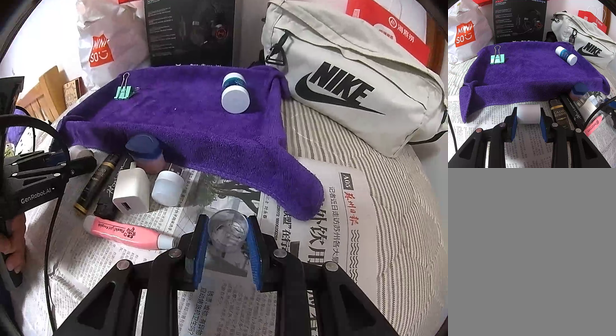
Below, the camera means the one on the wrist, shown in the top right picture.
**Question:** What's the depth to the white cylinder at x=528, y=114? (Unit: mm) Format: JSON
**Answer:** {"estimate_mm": 96}

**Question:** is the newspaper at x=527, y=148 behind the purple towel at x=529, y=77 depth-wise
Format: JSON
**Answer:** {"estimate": false}

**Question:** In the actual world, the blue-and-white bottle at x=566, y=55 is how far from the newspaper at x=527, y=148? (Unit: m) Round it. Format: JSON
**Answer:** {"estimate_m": 0.25}

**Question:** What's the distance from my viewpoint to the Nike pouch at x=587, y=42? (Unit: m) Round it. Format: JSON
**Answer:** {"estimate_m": 0.23}

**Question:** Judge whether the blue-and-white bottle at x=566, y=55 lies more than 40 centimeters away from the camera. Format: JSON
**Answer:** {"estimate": false}

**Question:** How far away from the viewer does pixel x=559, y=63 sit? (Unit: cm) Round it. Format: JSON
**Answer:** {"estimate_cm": 23}

